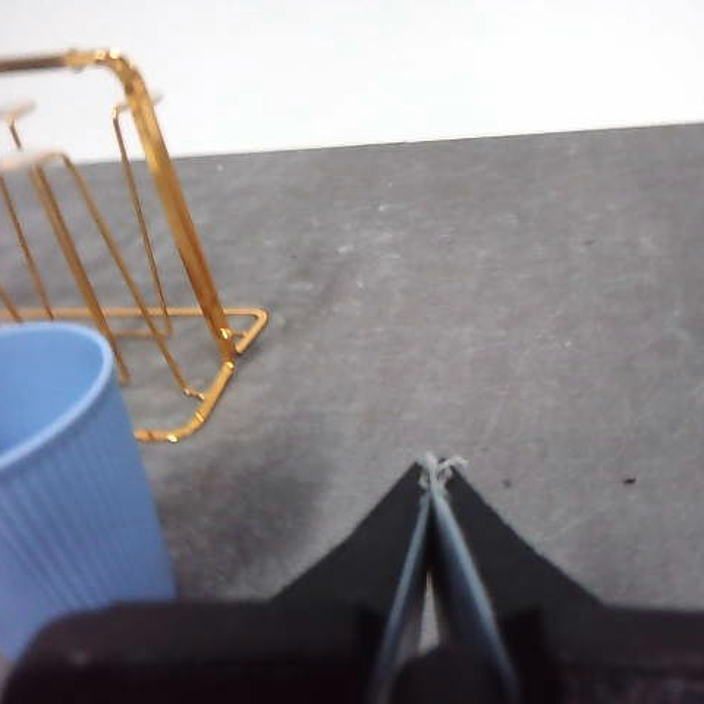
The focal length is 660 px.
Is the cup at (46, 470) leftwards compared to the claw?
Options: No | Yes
Yes

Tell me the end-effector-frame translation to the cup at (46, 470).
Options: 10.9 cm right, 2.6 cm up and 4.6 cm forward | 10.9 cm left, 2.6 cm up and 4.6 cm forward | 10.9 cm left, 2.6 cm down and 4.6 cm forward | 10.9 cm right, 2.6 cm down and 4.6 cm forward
10.9 cm left, 2.6 cm down and 4.6 cm forward

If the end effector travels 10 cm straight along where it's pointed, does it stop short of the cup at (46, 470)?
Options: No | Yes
No

